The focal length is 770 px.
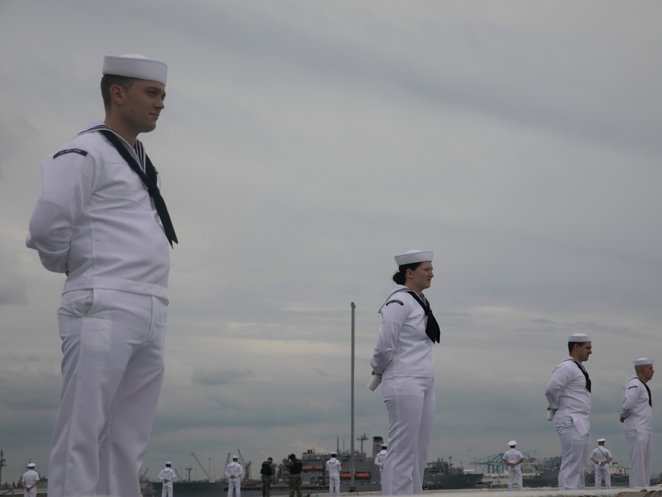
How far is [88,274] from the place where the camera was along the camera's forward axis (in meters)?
3.43

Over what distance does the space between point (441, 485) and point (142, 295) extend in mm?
58281

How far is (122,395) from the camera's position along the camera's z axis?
3573mm

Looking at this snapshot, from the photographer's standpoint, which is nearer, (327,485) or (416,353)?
(416,353)

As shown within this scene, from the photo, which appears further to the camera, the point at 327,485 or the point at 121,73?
the point at 327,485

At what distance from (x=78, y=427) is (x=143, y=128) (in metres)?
1.46

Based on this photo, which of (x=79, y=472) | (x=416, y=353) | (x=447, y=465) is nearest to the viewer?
(x=79, y=472)

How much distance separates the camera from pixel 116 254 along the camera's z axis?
3481 mm

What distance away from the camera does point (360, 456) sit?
210ft

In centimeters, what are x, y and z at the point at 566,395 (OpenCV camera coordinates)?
(332, 207, 1076)

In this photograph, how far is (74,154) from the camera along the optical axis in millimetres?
3469

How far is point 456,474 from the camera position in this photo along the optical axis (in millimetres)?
64320

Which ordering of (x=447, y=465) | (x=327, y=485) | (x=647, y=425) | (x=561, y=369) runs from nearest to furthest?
1. (x=561, y=369)
2. (x=647, y=425)
3. (x=327, y=485)
4. (x=447, y=465)

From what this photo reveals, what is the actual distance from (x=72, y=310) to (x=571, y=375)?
28.7 ft

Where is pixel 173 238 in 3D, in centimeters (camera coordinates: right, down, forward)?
(-80, -5, 391)

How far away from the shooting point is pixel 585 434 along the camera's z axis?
420 inches

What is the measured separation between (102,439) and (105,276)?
778 mm

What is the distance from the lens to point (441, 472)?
73196 mm

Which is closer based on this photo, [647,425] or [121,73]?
[121,73]

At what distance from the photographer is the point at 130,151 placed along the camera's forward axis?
148 inches

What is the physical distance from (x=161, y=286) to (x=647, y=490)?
3.67 m

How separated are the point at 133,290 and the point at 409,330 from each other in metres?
4.41

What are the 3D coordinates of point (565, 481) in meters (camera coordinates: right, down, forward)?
(3.23, 3.21, 10.51)
